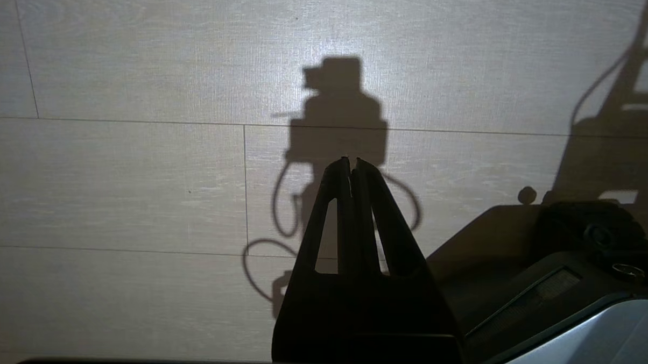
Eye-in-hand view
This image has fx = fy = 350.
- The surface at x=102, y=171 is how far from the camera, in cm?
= 49
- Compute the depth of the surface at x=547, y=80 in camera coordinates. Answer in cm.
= 46
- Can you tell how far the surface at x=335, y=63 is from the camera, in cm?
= 45
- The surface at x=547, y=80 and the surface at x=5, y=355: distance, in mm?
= 955
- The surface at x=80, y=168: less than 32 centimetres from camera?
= no
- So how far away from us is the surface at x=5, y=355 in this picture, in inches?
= 23
